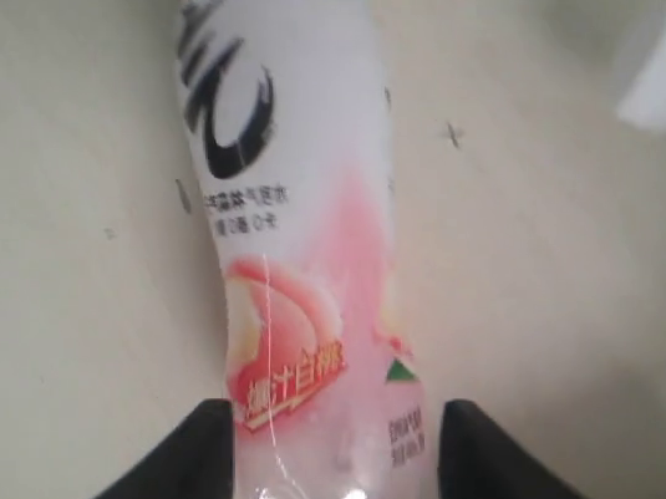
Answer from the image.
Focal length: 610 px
The fingertips would draw even with the pink-labelled bottle at [299, 312] after a forward move of 6.2 centimetres.
Relative to the jaws, the side-to-side position of the pink-labelled bottle at [299, 312] is 0.9 centimetres left.
